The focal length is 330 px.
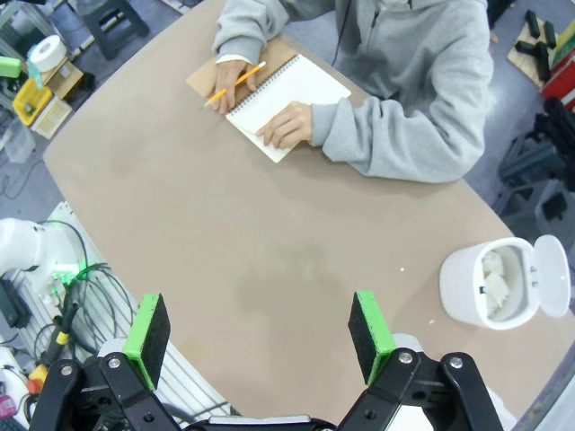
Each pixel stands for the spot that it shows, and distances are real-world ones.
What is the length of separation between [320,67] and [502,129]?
145.9 centimetres

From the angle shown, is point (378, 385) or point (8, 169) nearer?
point (378, 385)

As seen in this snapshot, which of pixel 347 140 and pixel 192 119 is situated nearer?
pixel 347 140

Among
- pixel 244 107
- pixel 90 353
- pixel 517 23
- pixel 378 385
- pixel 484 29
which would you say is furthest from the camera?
pixel 517 23

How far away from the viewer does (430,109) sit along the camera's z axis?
0.52 metres

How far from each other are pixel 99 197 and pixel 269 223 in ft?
1.19

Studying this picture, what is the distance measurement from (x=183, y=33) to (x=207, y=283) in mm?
575

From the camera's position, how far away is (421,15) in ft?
1.54

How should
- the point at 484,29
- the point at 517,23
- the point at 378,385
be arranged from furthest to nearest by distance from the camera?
the point at 517,23 → the point at 484,29 → the point at 378,385

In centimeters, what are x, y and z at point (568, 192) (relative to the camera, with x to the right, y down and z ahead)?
(119.0, -12.9, 100.8)

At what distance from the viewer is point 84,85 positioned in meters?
1.64

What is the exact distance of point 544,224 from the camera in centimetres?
99.3

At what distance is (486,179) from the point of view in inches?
57.60

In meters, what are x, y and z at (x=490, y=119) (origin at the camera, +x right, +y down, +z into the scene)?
(1.139, -0.577, 1.516)

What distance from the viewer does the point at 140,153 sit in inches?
23.95

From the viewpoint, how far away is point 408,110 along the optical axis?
2.148 feet

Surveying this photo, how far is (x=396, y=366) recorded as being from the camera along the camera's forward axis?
0.303ft

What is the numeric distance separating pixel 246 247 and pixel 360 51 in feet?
1.65

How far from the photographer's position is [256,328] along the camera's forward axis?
0.54 m

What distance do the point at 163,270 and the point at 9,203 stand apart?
74.70 inches

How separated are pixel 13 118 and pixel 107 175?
6.561ft

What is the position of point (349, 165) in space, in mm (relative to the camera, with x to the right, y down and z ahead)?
(112, -103, 577)

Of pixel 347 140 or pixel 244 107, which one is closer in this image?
pixel 347 140
